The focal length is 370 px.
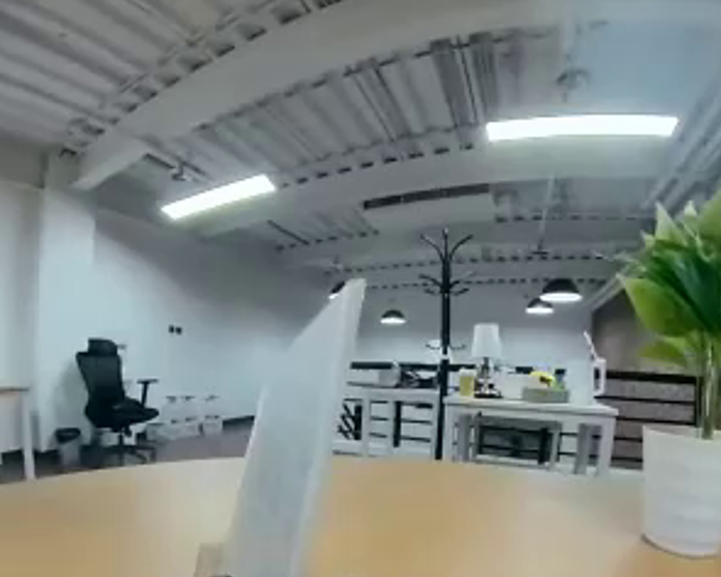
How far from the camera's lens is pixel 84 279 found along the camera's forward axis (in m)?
3.151

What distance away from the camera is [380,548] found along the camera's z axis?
0.240m

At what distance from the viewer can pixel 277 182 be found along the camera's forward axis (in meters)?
4.388

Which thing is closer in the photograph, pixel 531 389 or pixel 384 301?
pixel 531 389

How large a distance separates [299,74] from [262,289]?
13.742 ft

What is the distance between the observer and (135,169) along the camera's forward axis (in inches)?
146.26

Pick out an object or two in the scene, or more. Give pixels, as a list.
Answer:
- white card (299, 431)
- plant (707, 363)

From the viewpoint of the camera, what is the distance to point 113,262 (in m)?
3.794

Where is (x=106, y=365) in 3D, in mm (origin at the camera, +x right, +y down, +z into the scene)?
(-2439, 623, 2991)

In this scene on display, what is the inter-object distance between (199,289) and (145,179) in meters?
1.675

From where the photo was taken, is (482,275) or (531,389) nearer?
(531,389)

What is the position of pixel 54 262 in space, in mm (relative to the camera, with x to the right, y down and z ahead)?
(-2842, -434, 2883)

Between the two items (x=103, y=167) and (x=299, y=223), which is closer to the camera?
(x=103, y=167)

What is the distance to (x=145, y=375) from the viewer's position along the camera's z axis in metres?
3.915

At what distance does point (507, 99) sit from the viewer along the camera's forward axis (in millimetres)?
3014

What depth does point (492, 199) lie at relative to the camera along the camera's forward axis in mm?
4082

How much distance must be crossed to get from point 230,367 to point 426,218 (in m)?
3.455

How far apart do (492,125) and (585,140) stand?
134.0 cm
